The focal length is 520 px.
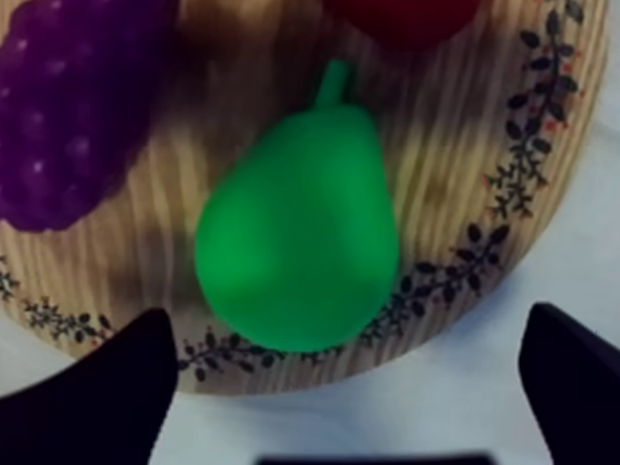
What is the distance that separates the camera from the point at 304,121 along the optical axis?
0.17m

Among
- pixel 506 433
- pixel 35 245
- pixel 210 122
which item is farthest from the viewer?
pixel 506 433

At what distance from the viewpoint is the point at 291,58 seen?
186 mm

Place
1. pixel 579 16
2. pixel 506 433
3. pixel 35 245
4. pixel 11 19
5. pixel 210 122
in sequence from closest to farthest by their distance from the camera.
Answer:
pixel 11 19 → pixel 579 16 → pixel 210 122 → pixel 35 245 → pixel 506 433

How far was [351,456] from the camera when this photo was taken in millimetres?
276

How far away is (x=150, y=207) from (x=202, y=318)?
0.182 feet

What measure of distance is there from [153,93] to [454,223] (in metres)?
0.12

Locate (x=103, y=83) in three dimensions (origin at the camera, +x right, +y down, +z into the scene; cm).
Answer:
(-6.6, -4.7, 15.0)

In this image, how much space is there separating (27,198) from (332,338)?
0.379 ft

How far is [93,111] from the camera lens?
15.2 centimetres

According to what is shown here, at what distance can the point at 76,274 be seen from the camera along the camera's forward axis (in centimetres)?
22.5

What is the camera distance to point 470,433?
0.863ft

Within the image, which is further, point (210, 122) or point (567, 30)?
point (210, 122)

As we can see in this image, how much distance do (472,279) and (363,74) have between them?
0.10m

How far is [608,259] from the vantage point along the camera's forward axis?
21.2cm

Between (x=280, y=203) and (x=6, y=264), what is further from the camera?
(x=6, y=264)

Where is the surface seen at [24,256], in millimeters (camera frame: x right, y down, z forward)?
(-137, 12, 220)

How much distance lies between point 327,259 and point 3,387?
0.821 feet

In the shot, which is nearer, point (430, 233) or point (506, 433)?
point (430, 233)

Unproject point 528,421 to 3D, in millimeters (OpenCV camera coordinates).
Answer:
(121, 107, 258)

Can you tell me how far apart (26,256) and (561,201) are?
0.804 feet

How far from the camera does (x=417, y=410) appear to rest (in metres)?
0.26

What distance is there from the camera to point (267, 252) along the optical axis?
0.15 meters
